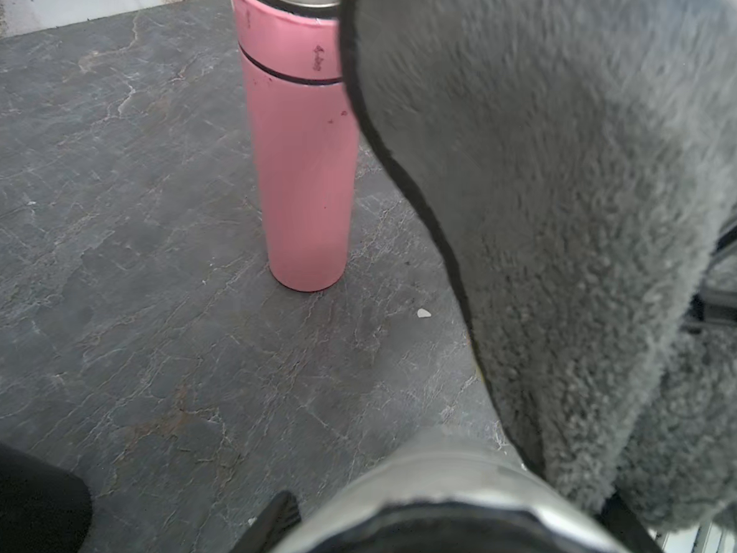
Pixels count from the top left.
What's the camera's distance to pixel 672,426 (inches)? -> 2.6
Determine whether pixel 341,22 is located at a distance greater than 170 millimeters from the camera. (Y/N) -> N
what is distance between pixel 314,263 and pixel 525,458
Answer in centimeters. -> 27.0
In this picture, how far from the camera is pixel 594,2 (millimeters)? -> 63
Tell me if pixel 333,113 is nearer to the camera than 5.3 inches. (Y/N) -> N
